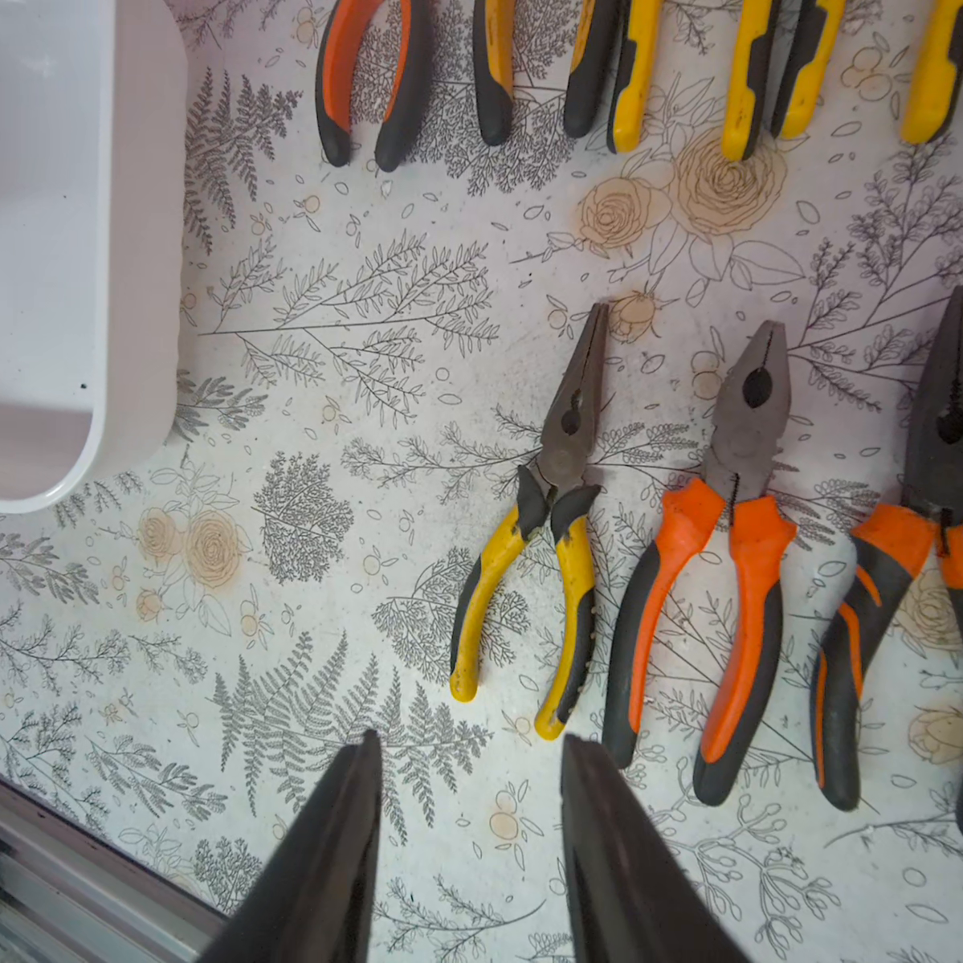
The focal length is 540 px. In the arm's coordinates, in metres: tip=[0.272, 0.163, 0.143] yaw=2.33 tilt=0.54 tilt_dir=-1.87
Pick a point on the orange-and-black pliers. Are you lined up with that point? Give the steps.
Orange-and-black pliers: at (397, 114)
Spot straight below the gripper: (561, 601)
Gap right in the image ≈ -0.070 m
Gap up in the image ≈ 0.196 m
Image right, in the arm's axes = (cos(yaw), sin(yaw)) = (cos(2.33), sin(2.33)) = (-0.688, 0.725)
Image up, in the arm's axes = (-sin(yaw), cos(yaw)) = (-0.725, -0.688)
Move = gap right * image right + gap up * image up = -0.070 * (-0.688, 0.725) + 0.196 * (-0.725, -0.688) = (-0.094, -0.186) m
Target = tip + move = (0.272, 0.163) + (-0.094, -0.186) = (0.178, -0.023) m
Distance to move = sqrt((-0.094)^2 + (-0.186)^2) = 0.208 m
Lined up (within 0.02 m)? 0.208 >= 0.02, so no
